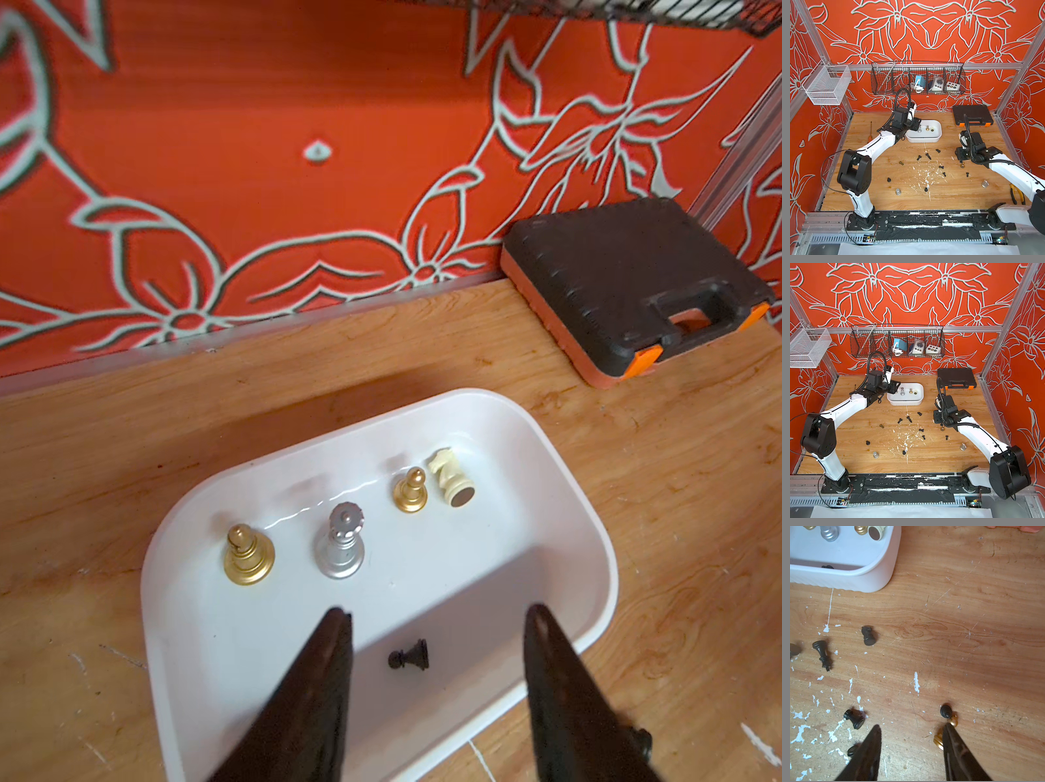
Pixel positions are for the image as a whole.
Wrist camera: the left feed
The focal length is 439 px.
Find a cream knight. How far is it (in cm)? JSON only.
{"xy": [451, 477], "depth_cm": 32.3}
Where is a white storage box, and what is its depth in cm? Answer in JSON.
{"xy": [513, 563], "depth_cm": 31.3}
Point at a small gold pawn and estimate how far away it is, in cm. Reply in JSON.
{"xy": [410, 491], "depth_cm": 30.7}
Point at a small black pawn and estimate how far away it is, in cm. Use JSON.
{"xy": [408, 657], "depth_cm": 26.3}
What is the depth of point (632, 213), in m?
0.529
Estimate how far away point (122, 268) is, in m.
0.316
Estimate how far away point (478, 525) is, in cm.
32.4
